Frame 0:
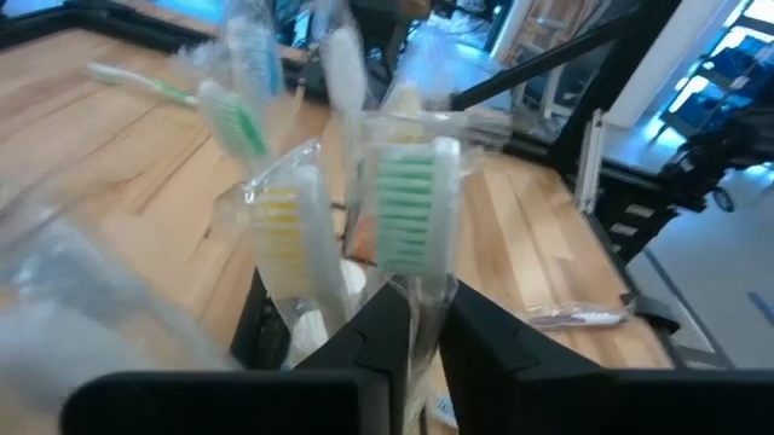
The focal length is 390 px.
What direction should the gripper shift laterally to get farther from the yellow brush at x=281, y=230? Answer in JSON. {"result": "right"}
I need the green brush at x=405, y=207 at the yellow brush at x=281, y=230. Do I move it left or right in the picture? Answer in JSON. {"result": "left"}
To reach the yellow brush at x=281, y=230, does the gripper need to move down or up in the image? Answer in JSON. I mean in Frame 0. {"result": "up"}
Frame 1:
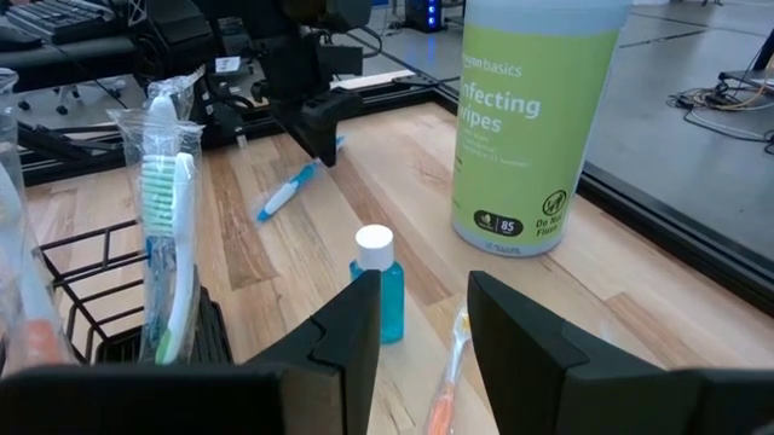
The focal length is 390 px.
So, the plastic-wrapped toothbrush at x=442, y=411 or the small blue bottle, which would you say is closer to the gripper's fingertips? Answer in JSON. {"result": "small blue bottle"}
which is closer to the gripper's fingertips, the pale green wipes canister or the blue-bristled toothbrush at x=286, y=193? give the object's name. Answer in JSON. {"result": "pale green wipes canister"}
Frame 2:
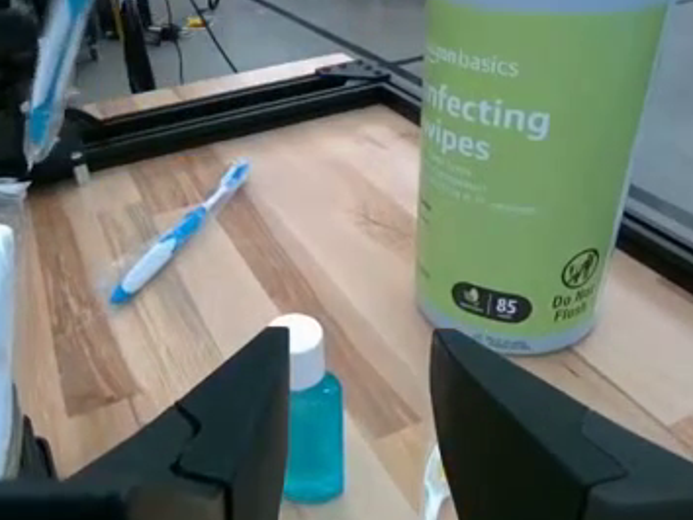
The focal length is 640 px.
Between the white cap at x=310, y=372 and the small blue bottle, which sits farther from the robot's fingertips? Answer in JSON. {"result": "small blue bottle"}
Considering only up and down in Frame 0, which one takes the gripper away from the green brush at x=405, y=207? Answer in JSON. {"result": "down"}
